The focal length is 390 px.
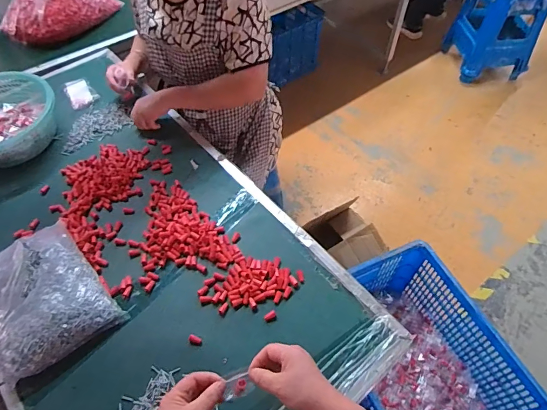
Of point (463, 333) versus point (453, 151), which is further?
point (453, 151)

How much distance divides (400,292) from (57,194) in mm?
1201

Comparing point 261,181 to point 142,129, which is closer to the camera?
point 142,129

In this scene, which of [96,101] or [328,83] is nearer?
[96,101]

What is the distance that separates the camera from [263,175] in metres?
1.243

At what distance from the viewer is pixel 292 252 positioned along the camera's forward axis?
0.814 meters

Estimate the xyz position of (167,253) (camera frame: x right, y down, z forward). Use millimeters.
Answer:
(-220, 100, 807)

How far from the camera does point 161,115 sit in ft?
3.276

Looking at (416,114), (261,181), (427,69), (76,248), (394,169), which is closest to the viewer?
(76,248)

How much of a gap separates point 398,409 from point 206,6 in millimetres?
1302

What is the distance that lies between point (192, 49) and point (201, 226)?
1.482 feet

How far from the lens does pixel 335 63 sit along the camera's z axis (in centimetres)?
232.8

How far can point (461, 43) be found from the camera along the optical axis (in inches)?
89.72

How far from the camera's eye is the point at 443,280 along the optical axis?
1.237m

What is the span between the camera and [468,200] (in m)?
1.829

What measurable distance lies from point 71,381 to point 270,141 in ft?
2.697

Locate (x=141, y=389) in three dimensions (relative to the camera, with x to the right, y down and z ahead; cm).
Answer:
(-22.3, 31.3, 66.0)

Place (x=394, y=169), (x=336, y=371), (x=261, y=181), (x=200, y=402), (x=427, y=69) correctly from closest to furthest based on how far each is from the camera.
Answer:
(x=200, y=402)
(x=336, y=371)
(x=261, y=181)
(x=394, y=169)
(x=427, y=69)

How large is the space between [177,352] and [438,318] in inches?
39.73

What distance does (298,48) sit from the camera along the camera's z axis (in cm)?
227.9

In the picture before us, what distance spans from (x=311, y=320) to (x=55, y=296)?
1.540 feet

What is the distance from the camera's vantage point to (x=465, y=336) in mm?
1266

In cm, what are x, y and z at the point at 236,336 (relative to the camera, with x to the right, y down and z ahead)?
(-6.9, 24.4, 71.8)
